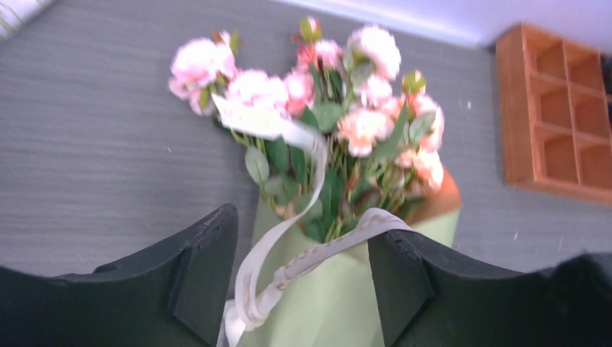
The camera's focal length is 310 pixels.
(1) How far across, left or right, is the cream ribbon near (260,123) from the jaws?
Solution: Left 4.4 cm.
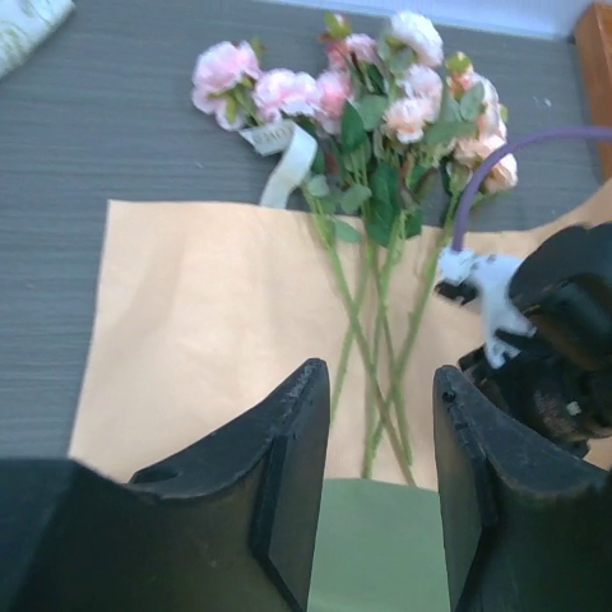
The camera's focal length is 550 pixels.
(2) How far across, left or right, is the cream ribbon near (281,137) from the jaws?
Solution: Left 9.7 cm.
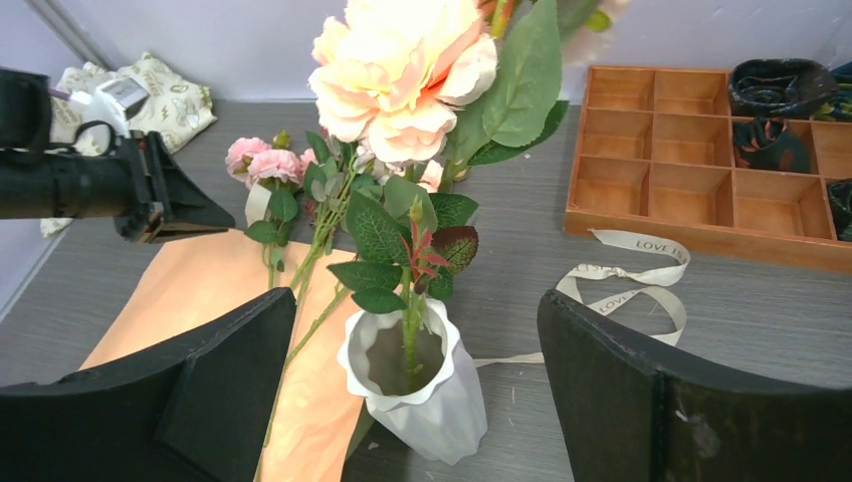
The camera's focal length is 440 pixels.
(3) How far across, left or right, is the plain white ribbed ceramic vase from the jaws?
Solution: Right 1.1 cm.
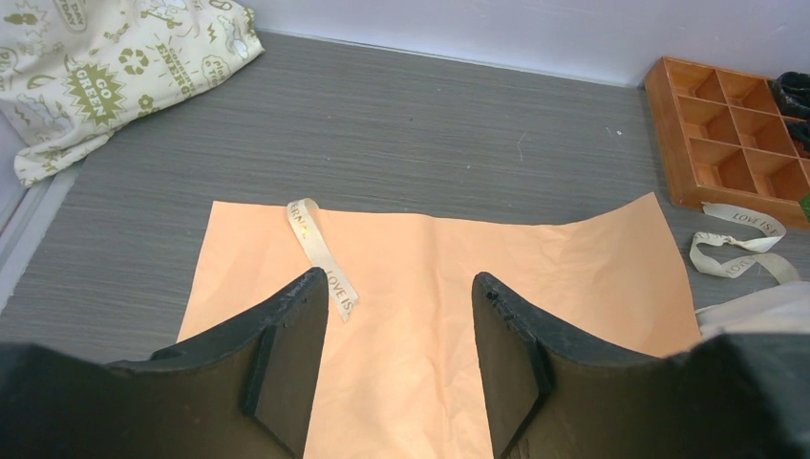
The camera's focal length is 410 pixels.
(4) How far across, left or right, is the plain orange paper sheet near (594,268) from the jaws?
Solution: Right 22.7 cm.
